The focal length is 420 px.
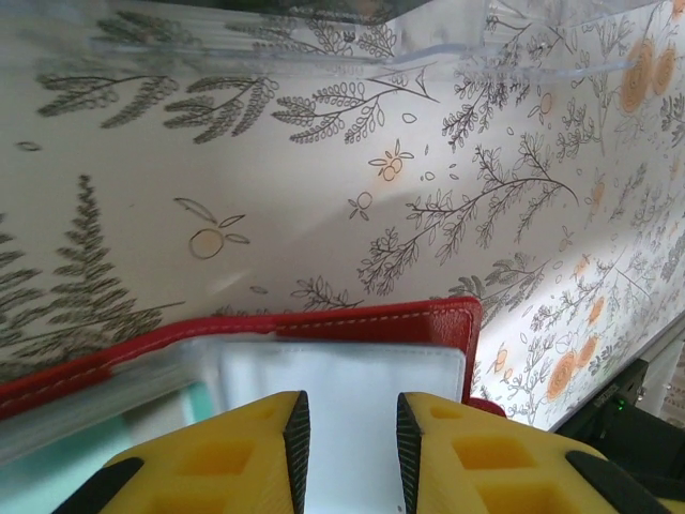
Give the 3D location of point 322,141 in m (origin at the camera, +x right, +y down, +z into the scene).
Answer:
(-0.007, -0.033, 0.118)

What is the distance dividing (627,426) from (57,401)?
42.8 cm

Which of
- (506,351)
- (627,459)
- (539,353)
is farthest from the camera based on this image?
(627,459)

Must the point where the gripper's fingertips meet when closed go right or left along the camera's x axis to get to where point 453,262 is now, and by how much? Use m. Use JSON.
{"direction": "right", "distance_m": 0.043}

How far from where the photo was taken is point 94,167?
85 mm

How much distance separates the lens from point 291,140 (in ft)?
0.365

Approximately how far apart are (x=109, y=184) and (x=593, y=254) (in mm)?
282

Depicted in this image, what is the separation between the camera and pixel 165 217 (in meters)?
0.097

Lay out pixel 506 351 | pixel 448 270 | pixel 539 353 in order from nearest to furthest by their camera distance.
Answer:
pixel 448 270 → pixel 506 351 → pixel 539 353

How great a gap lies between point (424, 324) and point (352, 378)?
0.077 feet

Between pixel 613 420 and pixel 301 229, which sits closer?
pixel 301 229

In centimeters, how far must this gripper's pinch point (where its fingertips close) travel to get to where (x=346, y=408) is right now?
1.5

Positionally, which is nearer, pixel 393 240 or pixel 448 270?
pixel 393 240

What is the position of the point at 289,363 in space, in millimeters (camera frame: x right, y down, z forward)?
(-14, 27, 105)

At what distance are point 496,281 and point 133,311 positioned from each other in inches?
6.34

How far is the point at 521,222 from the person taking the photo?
0.659 ft

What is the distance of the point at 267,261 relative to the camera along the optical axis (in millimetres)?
118

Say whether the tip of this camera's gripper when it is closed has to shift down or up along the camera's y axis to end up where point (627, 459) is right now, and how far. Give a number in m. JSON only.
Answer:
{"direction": "down", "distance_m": 0.138}

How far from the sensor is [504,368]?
239 millimetres

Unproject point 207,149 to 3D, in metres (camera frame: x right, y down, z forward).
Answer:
(-0.033, -0.026, 0.098)

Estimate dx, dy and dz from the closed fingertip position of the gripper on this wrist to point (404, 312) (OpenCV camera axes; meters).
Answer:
(0.014, -0.020, 0.017)

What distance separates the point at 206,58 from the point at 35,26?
0.030m

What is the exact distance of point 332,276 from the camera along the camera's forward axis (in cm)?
13.5

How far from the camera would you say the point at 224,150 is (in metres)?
0.101

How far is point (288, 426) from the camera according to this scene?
0.073 meters

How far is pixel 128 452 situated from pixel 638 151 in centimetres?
31.9
